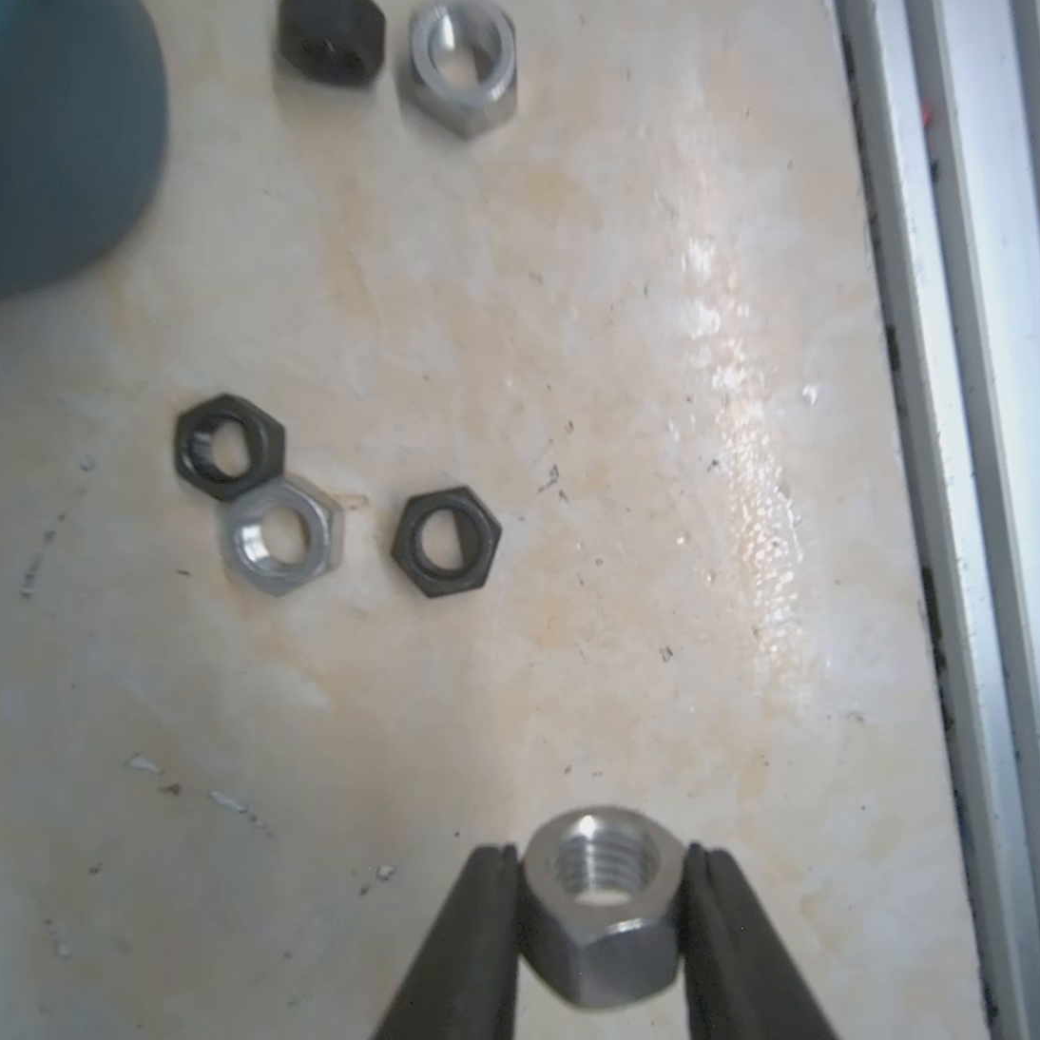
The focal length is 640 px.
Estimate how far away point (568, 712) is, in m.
0.166
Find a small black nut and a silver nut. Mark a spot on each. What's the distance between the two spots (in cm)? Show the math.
Small black nut: at (334, 28), depth ≈ 13.8 cm
Silver nut: at (460, 24), depth ≈ 14.9 cm
Difference in the image plane ≈ 2.7 cm
Depth difference = 14.9 - 13.8 = 1.1 cm
Total distance = √(difference in the image plane² + depth difference²) = √(2.7² + 1.1²) = 2.9 cm
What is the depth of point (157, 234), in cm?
14.8
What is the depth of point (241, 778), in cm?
15.7
